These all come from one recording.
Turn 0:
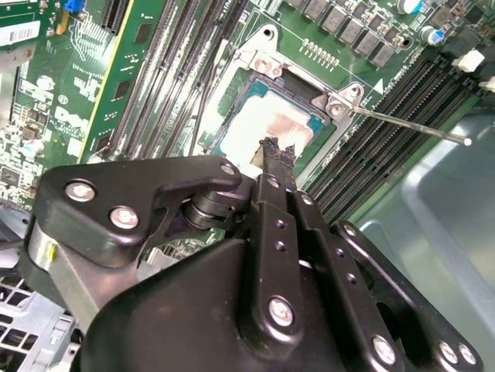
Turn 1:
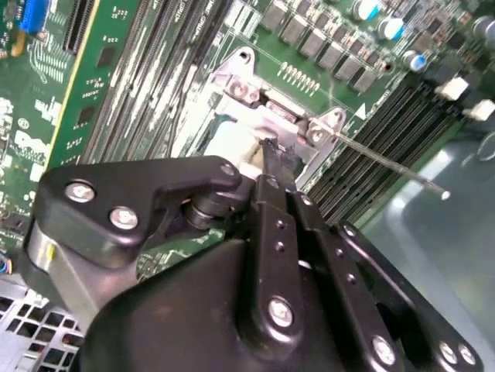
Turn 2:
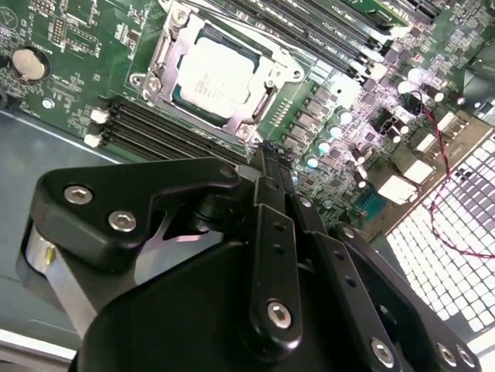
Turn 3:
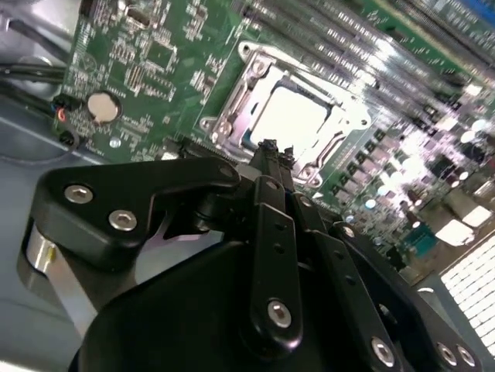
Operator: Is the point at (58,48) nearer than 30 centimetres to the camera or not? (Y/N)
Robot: Y.
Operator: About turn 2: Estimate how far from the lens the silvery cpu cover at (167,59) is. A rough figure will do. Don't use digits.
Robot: Twenty centimetres.
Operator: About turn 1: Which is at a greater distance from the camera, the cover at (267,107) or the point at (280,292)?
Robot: The cover at (267,107).
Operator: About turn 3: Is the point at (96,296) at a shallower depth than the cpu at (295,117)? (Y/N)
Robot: Y.
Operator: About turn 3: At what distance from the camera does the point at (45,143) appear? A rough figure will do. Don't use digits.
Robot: Twenty-one centimetres.
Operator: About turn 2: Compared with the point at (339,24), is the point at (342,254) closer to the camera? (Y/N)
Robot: Y.
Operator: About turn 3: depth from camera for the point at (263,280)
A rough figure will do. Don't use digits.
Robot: Seven centimetres.
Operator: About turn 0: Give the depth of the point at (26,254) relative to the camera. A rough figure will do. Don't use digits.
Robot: Seven centimetres.
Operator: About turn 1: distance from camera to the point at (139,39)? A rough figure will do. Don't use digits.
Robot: Fourteen centimetres.
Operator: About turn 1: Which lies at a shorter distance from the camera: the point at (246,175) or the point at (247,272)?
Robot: The point at (247,272).
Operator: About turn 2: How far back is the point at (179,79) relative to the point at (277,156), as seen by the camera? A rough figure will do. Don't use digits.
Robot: Five centimetres.
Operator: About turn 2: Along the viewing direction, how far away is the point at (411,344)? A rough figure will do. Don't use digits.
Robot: Eight centimetres.
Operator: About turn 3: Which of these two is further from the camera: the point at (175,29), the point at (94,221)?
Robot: The point at (175,29).
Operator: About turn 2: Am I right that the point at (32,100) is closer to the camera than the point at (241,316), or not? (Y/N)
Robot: N.
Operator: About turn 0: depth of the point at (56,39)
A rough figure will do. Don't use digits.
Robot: Fifteen centimetres.
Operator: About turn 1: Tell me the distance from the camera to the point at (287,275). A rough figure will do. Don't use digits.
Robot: Seven centimetres.
